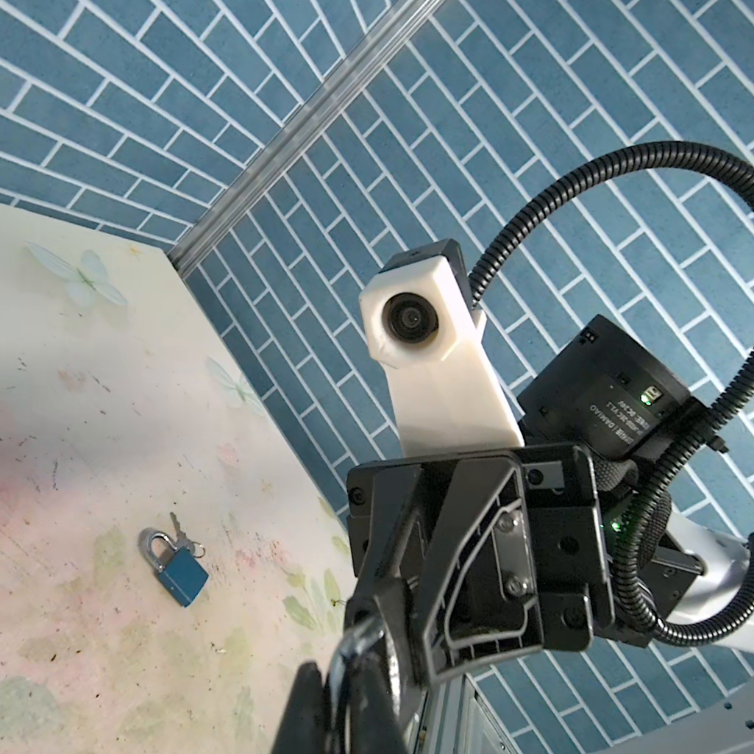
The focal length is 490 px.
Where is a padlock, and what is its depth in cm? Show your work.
Location: (179, 571)
Edges: (144, 530), (198, 593)
Span in the image = √((198 - 144)² + (593 - 530)²) = 83 px
True span ≈ 6.9 cm
Distance = focal length · true span / span in the image = 490 · 6.9 / 83 = 40.7 cm
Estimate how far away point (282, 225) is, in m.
0.790
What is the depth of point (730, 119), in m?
0.592
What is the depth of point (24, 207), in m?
0.563
